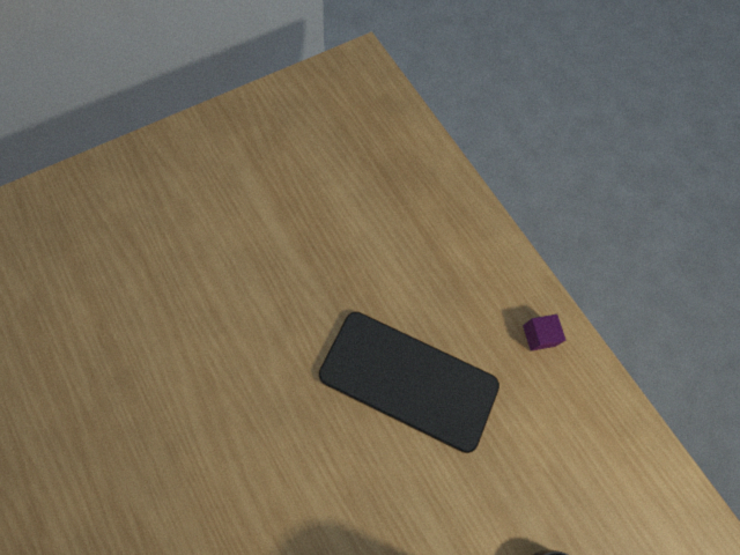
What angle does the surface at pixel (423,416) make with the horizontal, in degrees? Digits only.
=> 0
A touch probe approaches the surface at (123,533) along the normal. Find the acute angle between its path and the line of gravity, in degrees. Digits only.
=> 0
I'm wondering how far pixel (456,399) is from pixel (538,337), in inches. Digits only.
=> 3.7
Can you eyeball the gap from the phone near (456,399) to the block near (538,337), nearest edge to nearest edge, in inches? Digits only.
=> 1.8
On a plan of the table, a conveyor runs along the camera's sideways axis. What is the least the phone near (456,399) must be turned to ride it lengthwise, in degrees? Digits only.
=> 25
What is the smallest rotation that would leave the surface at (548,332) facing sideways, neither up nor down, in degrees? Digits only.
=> 90
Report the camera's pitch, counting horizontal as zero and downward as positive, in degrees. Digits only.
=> 69
